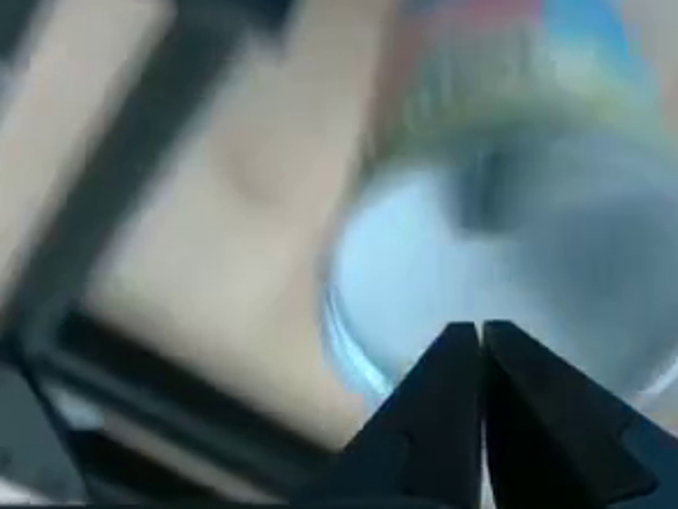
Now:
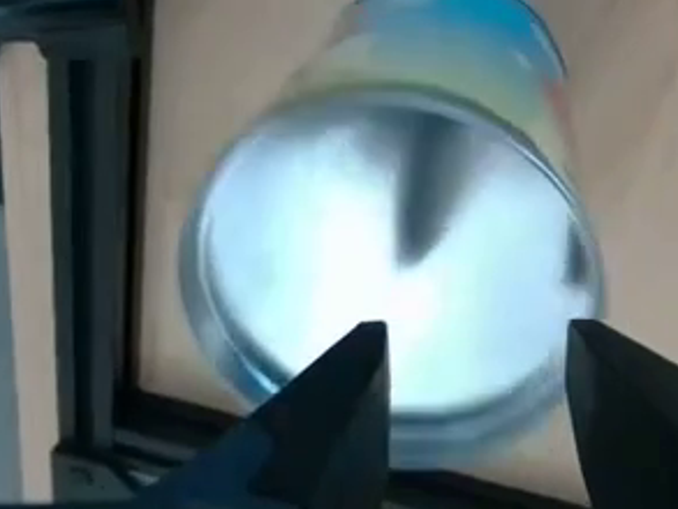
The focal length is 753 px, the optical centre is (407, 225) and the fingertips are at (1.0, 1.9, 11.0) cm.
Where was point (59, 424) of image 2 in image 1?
out of view
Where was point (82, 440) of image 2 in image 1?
[12, 346]
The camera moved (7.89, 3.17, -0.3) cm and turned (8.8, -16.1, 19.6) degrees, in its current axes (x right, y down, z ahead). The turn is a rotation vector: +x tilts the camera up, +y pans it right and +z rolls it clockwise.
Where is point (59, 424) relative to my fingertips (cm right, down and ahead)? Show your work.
In image 1: out of view, so can't triangulate
Depth by eye: about 25.6 cm
Right of the camera: about -12.0 cm
Down from the camera: about 6.8 cm
Offset = (right, down, depth) - fingertips = (-12.0, 6.8, 25.6) - (1.0, 1.9, 11.0) = (-13.0, 4.9, 14.6) cm
Would the fingertips close on that exact spot? no
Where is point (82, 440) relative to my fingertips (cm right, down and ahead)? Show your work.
In image 1: (12, 346)
Lens distortion: small
Corrected for the turn = (12, 346) rotated by (-8.8, 16.1, -19.6) degrees = (315, 538)
Shift in x = 315 - 82 = 233 px
Pixels from centre = 315 - 407 = -92 px
Depth = (focal length * move right - pixels from centre * move ahead) / shift = (753 * 7.89 - (-92) * (-0.3)) / 233 = (5941.17 - 27.6) / 233 = 5913.57 / 233 = 25.4 cm
Right of the camera = (x - centre x) * depth / focal length = (82 - 407) * 25.4 / 753 = -11.0 cm
Down from the camera = (y - centre y) * depth / focal length = (440 - 225) * 25.4 / 753 = 7.3 cm
Offset = (right, down, depth) - fingertips = (-11.0, 7.3, 25.4) - (1.0, 1.9, 11.0) = (-12.0, 5.4, 14.4) cm
Would the fingertips close on that exact spot? no
